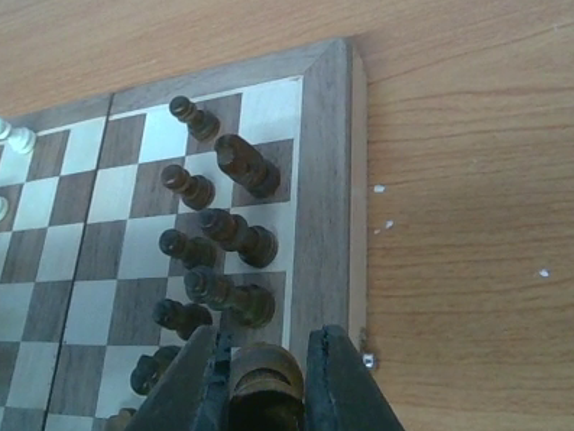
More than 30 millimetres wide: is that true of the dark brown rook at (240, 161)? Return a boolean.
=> false
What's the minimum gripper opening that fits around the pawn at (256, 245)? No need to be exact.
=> approximately 14 millimetres
